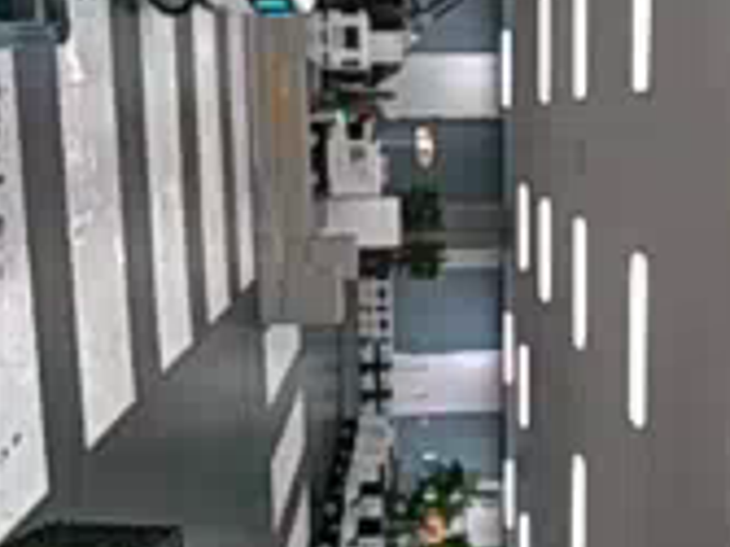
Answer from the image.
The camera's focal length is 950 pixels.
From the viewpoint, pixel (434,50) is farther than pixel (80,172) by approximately 9.2 m.
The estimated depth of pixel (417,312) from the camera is 13.0 m.
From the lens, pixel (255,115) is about 6.6 m away.
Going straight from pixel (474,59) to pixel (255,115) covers 6.4 m.
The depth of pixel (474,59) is 12.4 m.
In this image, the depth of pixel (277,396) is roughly 7.5 m.
